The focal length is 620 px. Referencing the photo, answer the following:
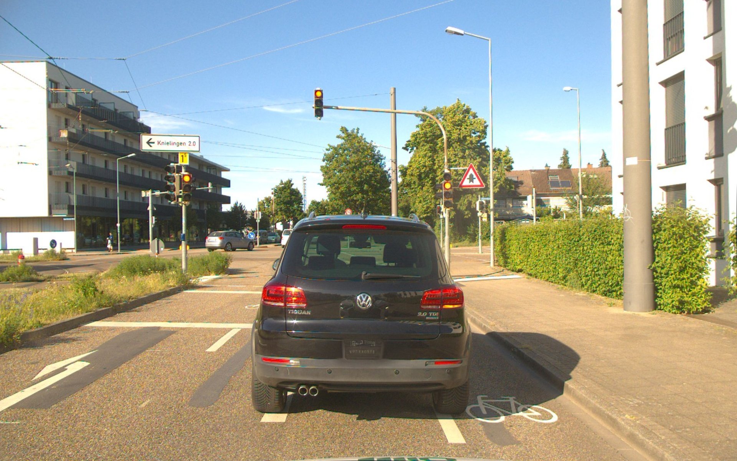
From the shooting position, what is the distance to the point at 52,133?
184 feet

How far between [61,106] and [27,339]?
54184 mm

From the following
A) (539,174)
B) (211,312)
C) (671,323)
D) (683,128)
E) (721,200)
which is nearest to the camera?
(671,323)

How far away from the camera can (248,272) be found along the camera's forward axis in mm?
23183

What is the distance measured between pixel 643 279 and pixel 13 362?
31.3 feet

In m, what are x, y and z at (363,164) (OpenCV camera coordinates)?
(-1.23, -6.41, 67.72)

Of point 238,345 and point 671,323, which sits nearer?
point 238,345

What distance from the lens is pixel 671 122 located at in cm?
1758

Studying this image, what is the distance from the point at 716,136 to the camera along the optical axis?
15.2 metres

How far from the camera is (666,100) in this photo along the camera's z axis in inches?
699

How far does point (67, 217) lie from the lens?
56.4 m

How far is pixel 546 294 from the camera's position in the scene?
13872mm

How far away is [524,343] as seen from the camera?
321 inches

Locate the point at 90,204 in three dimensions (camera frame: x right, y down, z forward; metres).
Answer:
(-28.95, -2.12, 63.09)

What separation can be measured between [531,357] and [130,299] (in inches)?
318

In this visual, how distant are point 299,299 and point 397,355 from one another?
85 centimetres

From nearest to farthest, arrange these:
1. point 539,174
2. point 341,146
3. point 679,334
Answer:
1. point 679,334
2. point 341,146
3. point 539,174

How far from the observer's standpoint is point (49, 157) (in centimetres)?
5564

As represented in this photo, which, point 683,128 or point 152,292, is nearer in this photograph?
point 152,292

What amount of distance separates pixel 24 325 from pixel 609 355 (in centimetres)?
775

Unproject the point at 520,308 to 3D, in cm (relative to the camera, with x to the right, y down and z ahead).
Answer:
(275, 147, 1165)

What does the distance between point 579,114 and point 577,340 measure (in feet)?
84.3
